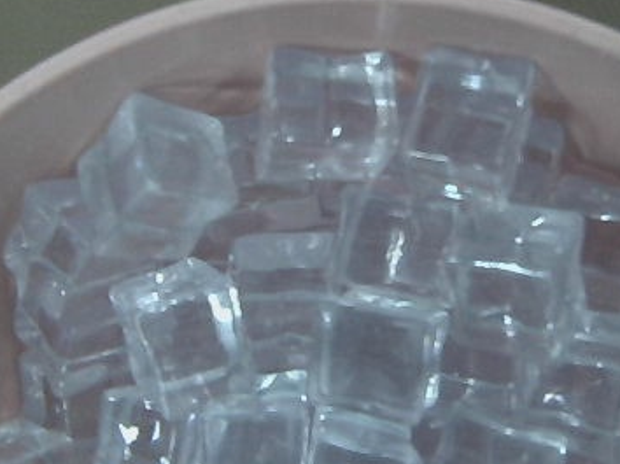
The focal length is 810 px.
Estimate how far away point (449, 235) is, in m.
0.157
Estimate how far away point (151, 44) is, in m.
0.132
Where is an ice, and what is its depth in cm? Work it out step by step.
Pixel: (328, 111)
Opposite edges: (261, 114), (396, 114)
Span in the image = 396 − 261 = 135 px
Real span ≈ 2.5 cm
Distance from the camera = focal length × real span ÷ span in the image = 810 × 2.5 ÷ 135 = 15.0 cm
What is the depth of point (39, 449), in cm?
17.0
